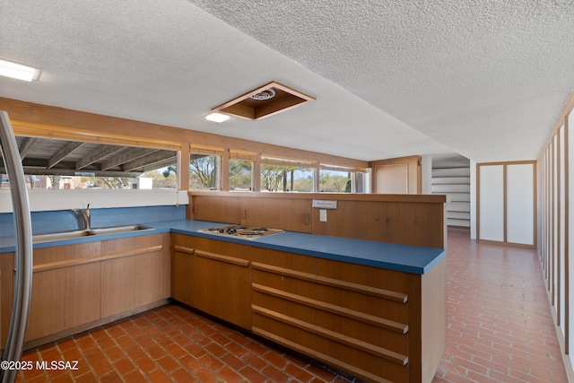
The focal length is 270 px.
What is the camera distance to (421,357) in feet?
4.97

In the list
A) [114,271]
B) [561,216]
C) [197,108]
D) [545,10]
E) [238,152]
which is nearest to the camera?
[545,10]

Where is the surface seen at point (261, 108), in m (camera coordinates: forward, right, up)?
(3.43, -0.32, 1.05)

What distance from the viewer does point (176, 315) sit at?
2818 mm

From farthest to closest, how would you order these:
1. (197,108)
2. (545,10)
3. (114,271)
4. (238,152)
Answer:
(238,152), (197,108), (114,271), (545,10)

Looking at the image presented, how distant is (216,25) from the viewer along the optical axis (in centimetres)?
157

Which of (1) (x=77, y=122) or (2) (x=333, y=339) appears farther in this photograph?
(1) (x=77, y=122)

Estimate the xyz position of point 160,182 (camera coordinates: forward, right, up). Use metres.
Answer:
(3.88, -1.80, 0.13)

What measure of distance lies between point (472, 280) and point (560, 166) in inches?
83.3

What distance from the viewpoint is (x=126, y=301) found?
2.71 metres

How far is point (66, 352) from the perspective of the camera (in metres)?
2.17

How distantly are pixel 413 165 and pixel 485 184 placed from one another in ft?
6.47

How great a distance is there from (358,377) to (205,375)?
1037 mm

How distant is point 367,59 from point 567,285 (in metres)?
2.22

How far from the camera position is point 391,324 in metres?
1.58

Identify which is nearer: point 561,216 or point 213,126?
point 561,216

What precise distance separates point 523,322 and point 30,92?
515 centimetres

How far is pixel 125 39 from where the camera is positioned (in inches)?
66.6

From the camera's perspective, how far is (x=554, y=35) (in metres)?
1.10

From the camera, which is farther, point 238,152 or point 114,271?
point 238,152

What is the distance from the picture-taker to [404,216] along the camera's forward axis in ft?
6.72

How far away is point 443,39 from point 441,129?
2092 mm

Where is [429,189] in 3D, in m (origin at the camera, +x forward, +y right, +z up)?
(8.32, 4.34, 0.05)
